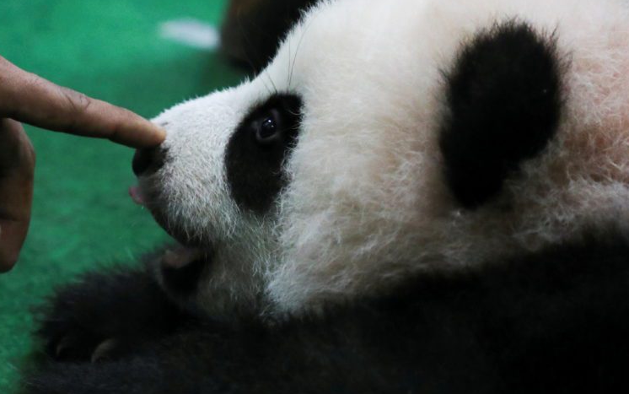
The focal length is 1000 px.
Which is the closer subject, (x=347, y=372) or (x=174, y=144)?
(x=347, y=372)

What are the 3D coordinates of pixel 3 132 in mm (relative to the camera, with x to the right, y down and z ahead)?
(-557, -115, 1775)

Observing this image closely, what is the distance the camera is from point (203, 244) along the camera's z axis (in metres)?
1.75

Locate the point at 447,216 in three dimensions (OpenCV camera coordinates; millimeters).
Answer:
(193, 28, 1473)

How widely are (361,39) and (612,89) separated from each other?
0.41 meters

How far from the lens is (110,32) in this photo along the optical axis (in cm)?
425

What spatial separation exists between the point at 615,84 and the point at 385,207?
1.25 ft

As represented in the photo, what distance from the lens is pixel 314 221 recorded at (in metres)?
1.57

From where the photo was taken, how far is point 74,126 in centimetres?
169

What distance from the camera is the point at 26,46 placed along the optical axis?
154 inches

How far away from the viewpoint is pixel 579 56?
58.8 inches

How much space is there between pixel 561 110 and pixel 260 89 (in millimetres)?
574

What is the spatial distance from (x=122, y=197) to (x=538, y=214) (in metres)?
1.65

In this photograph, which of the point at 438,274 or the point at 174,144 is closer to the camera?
the point at 438,274

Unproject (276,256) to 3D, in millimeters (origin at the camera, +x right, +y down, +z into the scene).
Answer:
(-62, 99, 1658)

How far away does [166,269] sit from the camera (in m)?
1.82

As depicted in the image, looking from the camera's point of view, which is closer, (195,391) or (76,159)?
(195,391)

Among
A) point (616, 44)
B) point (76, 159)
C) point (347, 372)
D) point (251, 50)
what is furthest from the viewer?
point (76, 159)

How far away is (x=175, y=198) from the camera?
67.8 inches

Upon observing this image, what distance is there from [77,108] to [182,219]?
26 cm

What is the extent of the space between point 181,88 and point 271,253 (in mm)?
2099

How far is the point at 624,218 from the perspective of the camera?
1.39 m

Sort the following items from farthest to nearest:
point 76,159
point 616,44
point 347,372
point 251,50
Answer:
point 76,159
point 251,50
point 616,44
point 347,372
